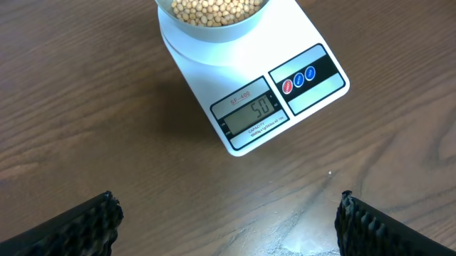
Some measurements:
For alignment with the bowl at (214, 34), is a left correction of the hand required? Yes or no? Yes
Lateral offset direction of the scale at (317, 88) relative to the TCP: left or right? right
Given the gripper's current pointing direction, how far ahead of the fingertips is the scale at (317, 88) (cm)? 17.0
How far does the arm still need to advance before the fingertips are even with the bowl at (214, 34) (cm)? 15.1
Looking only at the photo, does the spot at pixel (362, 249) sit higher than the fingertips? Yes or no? No
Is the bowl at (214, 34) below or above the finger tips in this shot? Above
